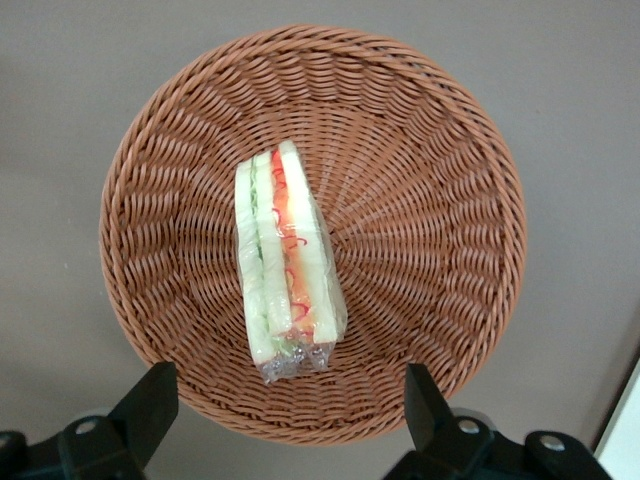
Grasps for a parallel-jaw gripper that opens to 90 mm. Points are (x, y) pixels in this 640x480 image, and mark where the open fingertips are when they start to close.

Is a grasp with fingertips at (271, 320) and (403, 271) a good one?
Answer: No

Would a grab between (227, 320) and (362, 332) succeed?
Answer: Yes

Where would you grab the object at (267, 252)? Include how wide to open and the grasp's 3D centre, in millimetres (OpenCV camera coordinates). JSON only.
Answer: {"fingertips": [[230, 329], [363, 278]], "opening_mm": 82, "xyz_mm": [-16, 34, 221]}

